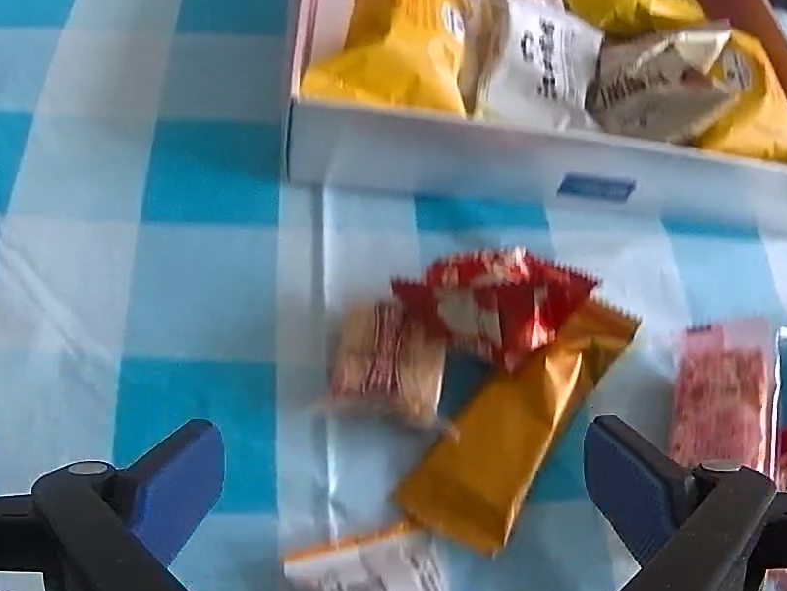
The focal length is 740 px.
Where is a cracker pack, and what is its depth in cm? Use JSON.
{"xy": [391, 372], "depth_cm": 23.5}
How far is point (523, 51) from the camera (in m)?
0.29
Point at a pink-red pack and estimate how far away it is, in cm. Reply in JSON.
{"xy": [720, 401], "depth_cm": 22.7}
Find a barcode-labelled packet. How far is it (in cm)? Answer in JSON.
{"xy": [371, 578], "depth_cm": 20.9}
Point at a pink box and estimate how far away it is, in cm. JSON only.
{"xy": [563, 165], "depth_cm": 27.9}
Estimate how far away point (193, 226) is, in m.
0.27
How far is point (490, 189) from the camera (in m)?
0.29
